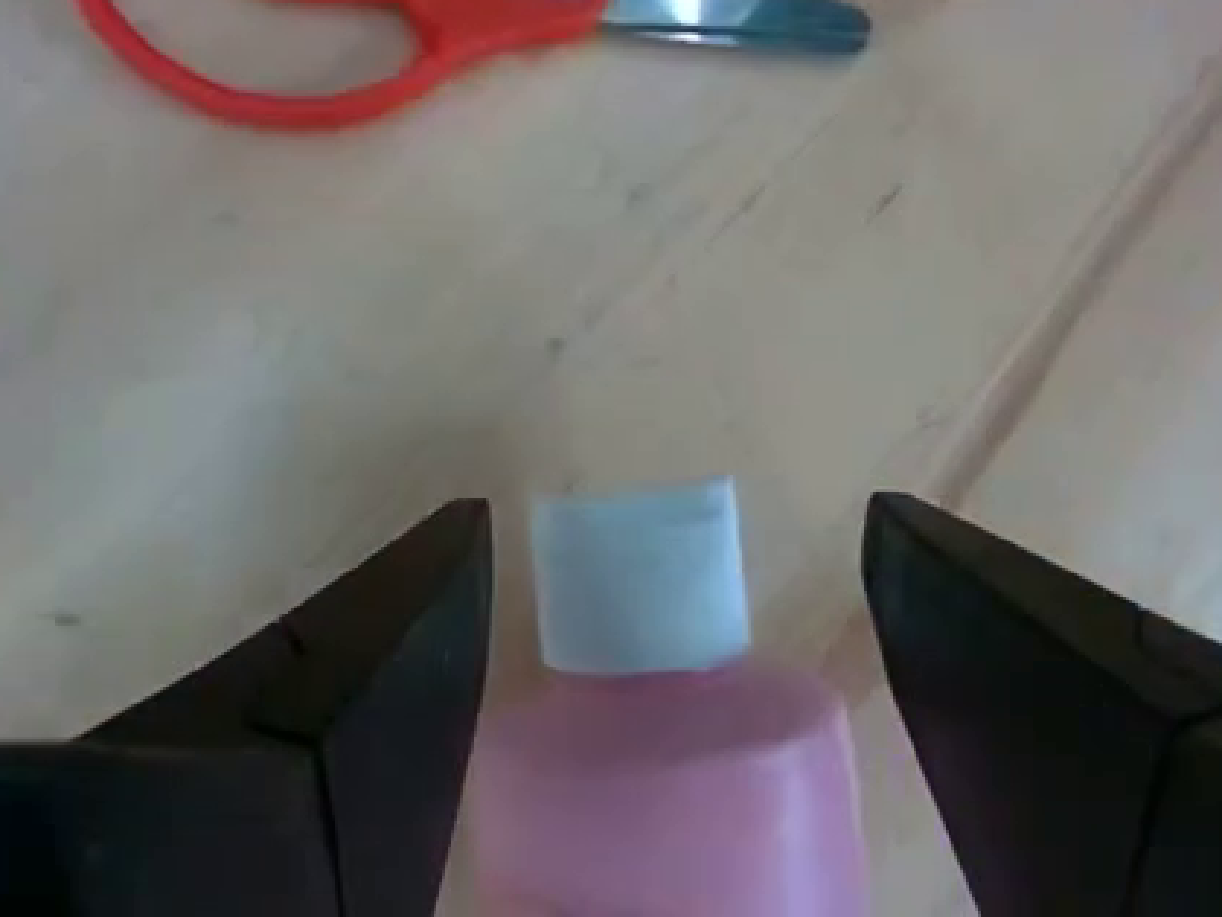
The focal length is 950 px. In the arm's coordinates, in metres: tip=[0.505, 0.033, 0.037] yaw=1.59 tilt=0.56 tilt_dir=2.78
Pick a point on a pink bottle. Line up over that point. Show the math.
Pink bottle: at (661, 775)
Spot straight below the gripper: (686, 548)
Error right in the picture ≈ -0.004 m
Error up in the picture ≈ -0.025 m
Picture right, in the arm's axes = (cos(yaw), sin(yaw)) = (cos(1.59), sin(1.59)) = (-0.019, 1.000)
Picture up, in the arm's axes = (-sin(yaw), cos(yaw)) = (-1.000, -0.019)
Move = error right · picture right + error up · picture up = -0.004 · (-0.019, 1.000) + (-0.025) · (-1.000, -0.019) = (0.025, -0.004) m
New position = tip + move = (0.505, 0.033) + (0.025, -0.004) = (0.530, 0.029) m
Length of the move = √(0.025² + (-0.004)²) = 0.025 m
Lined up before moving (within 0.02 m)? 0.025 ≥ 0.02, so no
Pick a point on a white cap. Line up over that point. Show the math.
White cap: at (644, 601)
Spot straight below the gripper: (686, 548)
Error right in the picture ≈ -0.005 m
Error up in the picture ≈ -0.006 m
Picture right, in the arm's axes = (cos(yaw), sin(yaw)) = (cos(1.59), sin(1.59)) = (-0.019, 1.000)
Picture up, in the arm's axes = (-sin(yaw), cos(yaw)) = (-1.000, -0.019)
Move = error right · picture right + error up · picture up = -0.005 · (-0.019, 1.000) + (-0.006) · (-1.000, -0.019) = (0.006, -0.005) m
New position = tip + move = (0.505, 0.033) + (0.006, -0.005) = (0.511, 0.028) m
Length of the move = √(0.006² + (-0.005)²) = 0.008 m
Lined up before moving (within 0.02 m)? 0.008 < 0.02, so yes
